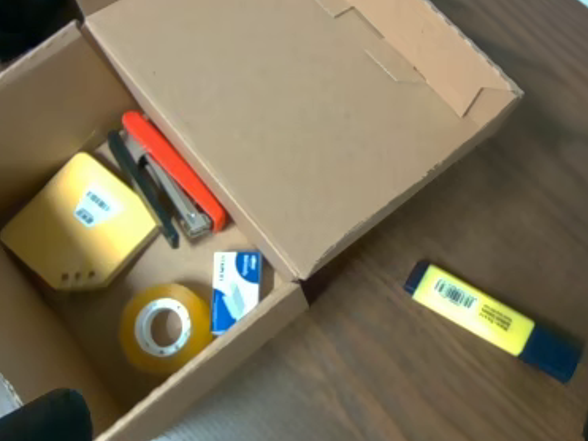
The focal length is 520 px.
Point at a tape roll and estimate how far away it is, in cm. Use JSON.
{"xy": [165, 299], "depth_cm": 32.3}
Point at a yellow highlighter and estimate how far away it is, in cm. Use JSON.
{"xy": [436, 289], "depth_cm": 32.8}
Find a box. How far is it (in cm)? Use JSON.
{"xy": [320, 92], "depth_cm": 27.9}
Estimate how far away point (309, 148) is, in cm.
26.7
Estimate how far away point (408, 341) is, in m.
0.33
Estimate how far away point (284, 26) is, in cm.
29.2
